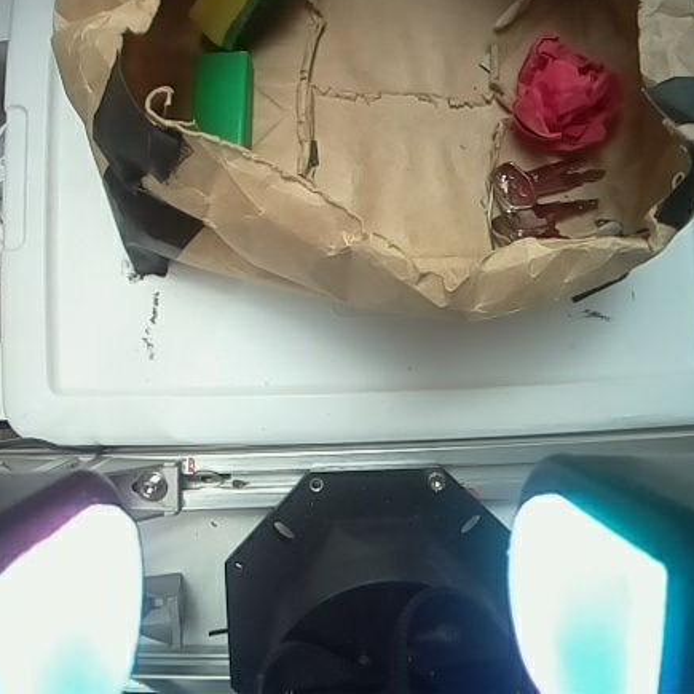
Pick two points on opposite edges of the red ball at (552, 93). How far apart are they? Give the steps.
Actual size ≈ 5.4 cm
Edge pixels: (519, 73), (610, 130)
Size in the image = sqrt((610 - 519)^2 + (130 - 73)^2) = 107 px
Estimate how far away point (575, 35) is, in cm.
27.4
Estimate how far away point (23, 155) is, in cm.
28.7
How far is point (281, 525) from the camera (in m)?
0.26
